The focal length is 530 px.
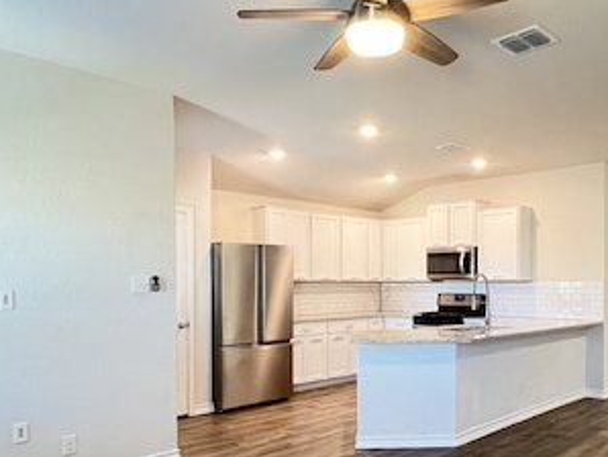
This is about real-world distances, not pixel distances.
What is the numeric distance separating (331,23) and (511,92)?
1627 millimetres

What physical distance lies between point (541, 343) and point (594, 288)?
3.81 ft

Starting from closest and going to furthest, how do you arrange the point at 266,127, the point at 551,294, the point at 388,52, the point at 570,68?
the point at 388,52 < the point at 570,68 < the point at 266,127 < the point at 551,294

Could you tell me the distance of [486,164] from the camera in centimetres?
607

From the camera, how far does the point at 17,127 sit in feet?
12.2

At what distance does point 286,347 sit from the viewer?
616 centimetres

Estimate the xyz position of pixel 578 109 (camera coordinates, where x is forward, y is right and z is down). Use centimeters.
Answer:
(417, 227, -96)

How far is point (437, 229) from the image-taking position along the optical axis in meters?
6.77

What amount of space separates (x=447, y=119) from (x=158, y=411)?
3345mm

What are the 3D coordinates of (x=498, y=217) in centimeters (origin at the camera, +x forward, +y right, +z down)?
(625, 241, -12)

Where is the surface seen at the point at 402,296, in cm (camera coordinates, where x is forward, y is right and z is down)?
(789, 156, 106)

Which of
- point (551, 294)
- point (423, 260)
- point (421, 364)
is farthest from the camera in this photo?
point (423, 260)

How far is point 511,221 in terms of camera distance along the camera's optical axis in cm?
612

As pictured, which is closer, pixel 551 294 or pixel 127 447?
pixel 127 447

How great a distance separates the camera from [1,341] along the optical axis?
3.55 meters

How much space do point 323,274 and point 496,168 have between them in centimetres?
261

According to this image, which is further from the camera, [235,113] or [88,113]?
[235,113]

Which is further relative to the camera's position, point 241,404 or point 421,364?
point 241,404

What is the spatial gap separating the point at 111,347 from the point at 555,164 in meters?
4.95

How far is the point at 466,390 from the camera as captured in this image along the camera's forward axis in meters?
4.23

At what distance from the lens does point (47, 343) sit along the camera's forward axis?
12.1 ft

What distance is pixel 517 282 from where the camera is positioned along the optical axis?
20.7 ft

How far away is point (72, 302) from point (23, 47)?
1.59 metres
